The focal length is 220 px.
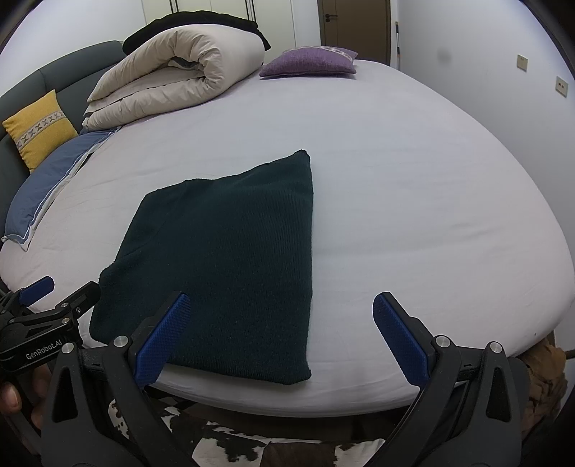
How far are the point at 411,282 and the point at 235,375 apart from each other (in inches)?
7.37

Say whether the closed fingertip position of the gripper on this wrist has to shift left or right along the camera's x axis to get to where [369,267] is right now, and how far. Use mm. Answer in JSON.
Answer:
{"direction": "right", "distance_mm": 90}

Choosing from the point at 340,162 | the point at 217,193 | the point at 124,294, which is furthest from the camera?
the point at 340,162

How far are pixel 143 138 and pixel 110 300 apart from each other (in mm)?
603

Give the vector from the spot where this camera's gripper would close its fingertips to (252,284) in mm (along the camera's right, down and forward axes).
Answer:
(-25, 9, 52)

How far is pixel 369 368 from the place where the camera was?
15.1 centimetres

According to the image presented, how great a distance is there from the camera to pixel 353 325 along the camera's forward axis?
0.589ft

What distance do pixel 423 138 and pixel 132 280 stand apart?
1.826 feet

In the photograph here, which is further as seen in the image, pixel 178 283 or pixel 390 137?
pixel 390 137

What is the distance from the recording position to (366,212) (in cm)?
26.7

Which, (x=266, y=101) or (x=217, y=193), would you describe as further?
(x=266, y=101)

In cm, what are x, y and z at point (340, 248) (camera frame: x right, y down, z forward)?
(6.5, 2.0, 23.6)

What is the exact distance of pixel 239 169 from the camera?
36.6 cm

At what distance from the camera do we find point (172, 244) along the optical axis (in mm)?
228

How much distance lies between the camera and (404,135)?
1.270 feet

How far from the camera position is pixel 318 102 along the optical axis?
0.540 m

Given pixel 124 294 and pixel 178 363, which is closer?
pixel 178 363

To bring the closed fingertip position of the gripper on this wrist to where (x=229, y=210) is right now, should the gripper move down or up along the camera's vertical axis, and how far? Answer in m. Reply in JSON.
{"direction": "up", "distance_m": 0.058}

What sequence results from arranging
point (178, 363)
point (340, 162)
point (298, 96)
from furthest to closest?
point (298, 96) > point (340, 162) > point (178, 363)

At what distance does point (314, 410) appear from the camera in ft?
0.448

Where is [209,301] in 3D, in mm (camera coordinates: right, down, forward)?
(-61, 61, 176)

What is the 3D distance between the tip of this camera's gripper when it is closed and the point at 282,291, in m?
0.050

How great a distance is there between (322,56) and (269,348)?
3.303ft

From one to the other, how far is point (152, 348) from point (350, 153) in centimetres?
38.4

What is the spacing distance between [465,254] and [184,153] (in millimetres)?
543

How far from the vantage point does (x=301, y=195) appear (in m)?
0.254

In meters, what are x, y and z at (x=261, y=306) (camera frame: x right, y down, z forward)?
(-0.016, 0.061, 0.169)
